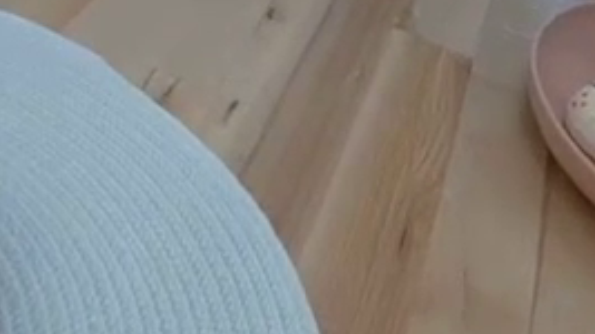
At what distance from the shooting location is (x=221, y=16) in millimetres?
347

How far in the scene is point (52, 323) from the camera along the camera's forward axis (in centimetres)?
20.9

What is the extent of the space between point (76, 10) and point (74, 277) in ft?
0.479

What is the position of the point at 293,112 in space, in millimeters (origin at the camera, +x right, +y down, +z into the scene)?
(-2, -22, 309)

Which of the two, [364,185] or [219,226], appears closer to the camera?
[219,226]

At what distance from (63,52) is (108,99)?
3.2 cm

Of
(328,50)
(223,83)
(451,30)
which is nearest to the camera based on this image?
(223,83)

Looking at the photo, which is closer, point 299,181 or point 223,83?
point 299,181

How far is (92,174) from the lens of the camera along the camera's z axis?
0.254m

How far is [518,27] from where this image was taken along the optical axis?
40.5 cm

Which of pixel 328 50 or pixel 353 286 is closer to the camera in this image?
pixel 353 286

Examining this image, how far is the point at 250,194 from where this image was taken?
0.269 m

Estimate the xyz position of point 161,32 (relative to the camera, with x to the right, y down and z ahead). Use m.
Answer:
(-0.060, -0.058, 0.328)

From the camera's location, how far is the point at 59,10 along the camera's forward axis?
1.053ft

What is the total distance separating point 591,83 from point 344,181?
159 millimetres

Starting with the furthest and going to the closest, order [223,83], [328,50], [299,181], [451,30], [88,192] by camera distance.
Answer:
[451,30]
[328,50]
[223,83]
[299,181]
[88,192]

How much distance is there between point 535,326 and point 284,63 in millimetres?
158

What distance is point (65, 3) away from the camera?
32.6 centimetres

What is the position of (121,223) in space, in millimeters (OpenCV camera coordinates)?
(-59, 19, 242)

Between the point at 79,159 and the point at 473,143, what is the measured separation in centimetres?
16.8

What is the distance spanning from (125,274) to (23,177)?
2.08 inches

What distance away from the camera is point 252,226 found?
25.5 cm

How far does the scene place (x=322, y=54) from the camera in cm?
34.4
